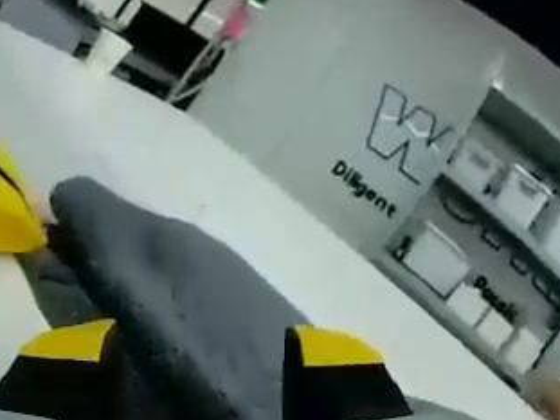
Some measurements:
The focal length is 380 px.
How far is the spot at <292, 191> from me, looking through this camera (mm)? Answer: 2763 mm, roughly.
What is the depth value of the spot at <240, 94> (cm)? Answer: It's roughly 276.7 cm from the lens.
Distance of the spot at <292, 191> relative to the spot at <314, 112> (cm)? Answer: That's roughly 59.1 cm.
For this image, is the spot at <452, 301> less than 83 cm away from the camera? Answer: No
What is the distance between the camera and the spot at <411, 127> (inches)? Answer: Maybe 100.3 in.
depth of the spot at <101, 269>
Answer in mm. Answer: Looks like 156 mm.
